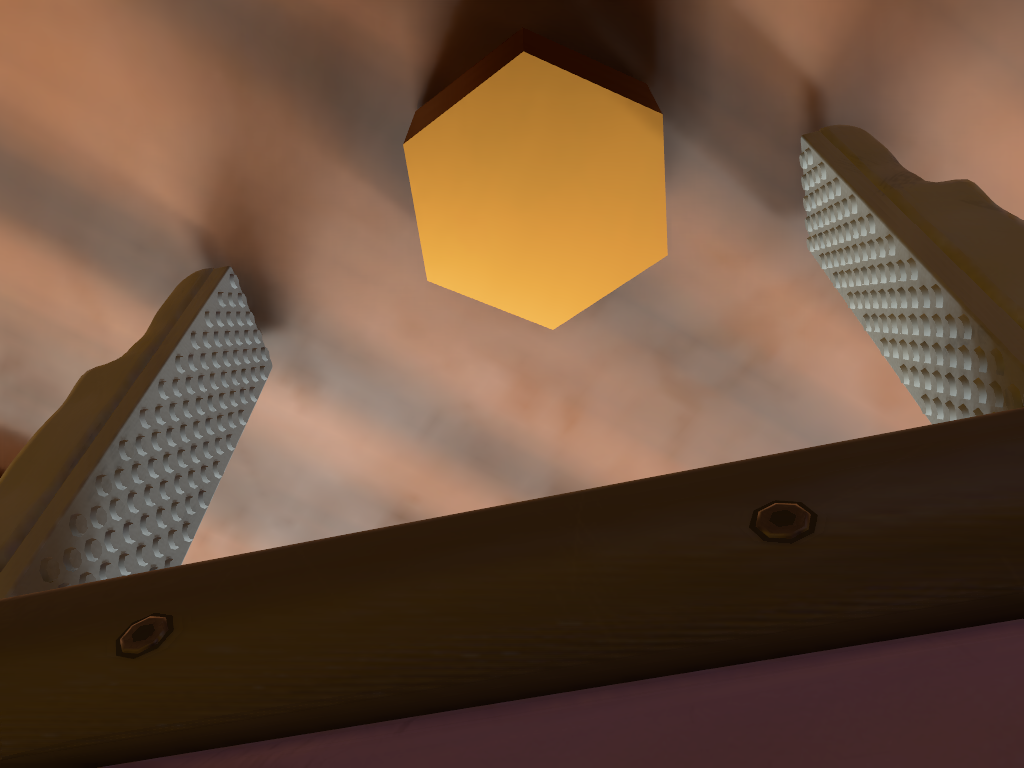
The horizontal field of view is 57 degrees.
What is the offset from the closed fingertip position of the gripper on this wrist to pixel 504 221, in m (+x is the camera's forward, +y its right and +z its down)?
(-0.021, -0.003, -0.004)

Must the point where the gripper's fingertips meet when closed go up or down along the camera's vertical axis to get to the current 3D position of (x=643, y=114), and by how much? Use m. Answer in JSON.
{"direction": "up", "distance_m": 0.020}

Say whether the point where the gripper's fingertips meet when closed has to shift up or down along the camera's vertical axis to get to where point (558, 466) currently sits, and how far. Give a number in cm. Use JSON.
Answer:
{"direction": "down", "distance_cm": 4.4}

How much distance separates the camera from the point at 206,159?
0.592 feet

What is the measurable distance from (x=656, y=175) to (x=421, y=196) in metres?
0.040

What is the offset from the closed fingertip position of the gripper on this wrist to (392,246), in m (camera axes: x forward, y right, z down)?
(0.005, -0.026, -0.003)

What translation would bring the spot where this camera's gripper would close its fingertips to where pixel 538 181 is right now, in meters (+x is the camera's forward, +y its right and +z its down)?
(-0.024, 0.003, -0.010)

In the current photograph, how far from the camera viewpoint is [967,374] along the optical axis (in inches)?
4.39

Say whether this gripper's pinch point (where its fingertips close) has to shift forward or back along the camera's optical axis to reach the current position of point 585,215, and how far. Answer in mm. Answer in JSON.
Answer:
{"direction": "back", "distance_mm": 21}

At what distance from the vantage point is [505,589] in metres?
0.069

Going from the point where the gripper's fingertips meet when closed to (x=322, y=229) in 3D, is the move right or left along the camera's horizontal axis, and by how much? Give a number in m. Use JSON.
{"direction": "left", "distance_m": 0.039}

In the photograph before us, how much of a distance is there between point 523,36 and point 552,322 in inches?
1.98

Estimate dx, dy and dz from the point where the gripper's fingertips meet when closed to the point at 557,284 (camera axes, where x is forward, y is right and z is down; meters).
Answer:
(-0.015, 0.007, 0.007)

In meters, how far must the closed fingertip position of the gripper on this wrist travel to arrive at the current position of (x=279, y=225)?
0.049

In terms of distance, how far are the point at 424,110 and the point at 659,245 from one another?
0.161 ft

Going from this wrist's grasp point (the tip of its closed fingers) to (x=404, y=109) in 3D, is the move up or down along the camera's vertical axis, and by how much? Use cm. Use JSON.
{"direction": "up", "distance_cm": 2.7}

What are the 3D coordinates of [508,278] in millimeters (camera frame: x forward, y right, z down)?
(169, -1, -19)

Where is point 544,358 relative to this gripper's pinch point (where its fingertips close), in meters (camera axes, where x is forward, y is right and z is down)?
(0.018, 0.006, 0.019)

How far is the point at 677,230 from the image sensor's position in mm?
187

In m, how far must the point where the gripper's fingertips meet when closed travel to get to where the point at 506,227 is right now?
0.020
